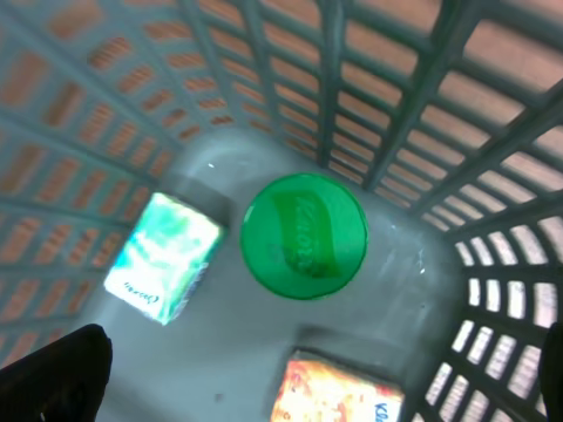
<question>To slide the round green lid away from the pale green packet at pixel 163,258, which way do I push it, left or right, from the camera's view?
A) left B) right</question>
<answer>B) right</answer>
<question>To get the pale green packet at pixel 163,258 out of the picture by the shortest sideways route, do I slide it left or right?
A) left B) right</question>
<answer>A) left</answer>
